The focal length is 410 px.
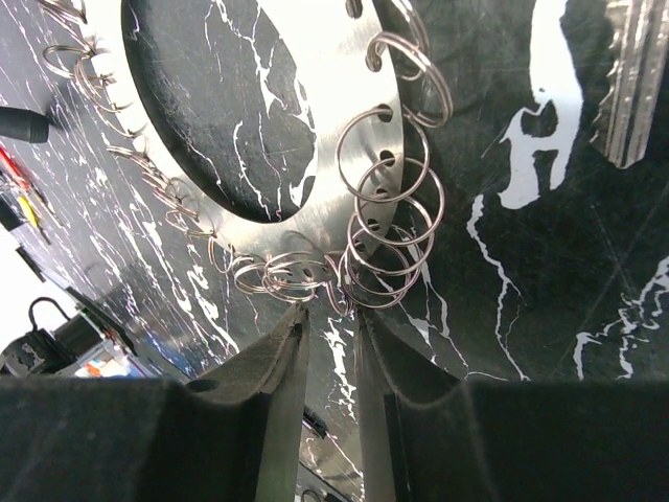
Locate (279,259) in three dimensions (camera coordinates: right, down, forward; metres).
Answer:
(-0.022, 0.002, 0.167)

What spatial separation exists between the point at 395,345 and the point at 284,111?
74 mm

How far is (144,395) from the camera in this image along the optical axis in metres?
0.033

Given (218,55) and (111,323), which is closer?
(218,55)

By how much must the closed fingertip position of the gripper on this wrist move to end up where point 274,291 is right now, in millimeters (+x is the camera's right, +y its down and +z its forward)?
(-27, -3, 44)

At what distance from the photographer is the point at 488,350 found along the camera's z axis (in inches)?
5.02

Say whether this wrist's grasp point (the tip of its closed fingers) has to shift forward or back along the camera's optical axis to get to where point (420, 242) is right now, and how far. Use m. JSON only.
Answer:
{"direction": "back", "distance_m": 0.034}

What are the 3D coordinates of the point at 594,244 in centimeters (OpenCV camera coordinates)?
(5.5, -0.2, 8.6)

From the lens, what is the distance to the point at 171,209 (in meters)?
0.214

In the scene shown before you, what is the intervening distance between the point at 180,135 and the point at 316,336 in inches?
4.26

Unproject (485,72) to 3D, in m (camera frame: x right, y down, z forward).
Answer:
(0.029, -0.035, 0.079)

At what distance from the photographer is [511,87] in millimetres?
78

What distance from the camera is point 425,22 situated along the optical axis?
8.0 cm

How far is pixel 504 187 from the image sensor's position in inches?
3.59

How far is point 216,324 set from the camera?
0.952ft

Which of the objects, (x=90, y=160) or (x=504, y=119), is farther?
(x=90, y=160)

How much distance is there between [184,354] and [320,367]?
0.255m

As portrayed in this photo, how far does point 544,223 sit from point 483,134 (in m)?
0.024

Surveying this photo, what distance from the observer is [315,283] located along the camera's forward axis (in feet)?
0.531

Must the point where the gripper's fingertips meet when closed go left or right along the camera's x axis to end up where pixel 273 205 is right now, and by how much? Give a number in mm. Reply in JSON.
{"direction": "left", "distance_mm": 22}

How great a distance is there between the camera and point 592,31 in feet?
0.214

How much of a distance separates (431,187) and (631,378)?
68 millimetres

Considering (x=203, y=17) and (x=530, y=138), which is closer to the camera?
(x=530, y=138)

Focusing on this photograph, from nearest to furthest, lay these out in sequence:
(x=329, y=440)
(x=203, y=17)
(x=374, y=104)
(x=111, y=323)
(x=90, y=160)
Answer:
1. (x=374, y=104)
2. (x=203, y=17)
3. (x=90, y=160)
4. (x=329, y=440)
5. (x=111, y=323)

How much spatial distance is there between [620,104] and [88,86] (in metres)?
0.208

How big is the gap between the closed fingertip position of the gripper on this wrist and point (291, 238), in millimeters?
30

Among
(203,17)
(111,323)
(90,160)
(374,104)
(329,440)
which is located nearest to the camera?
(374,104)
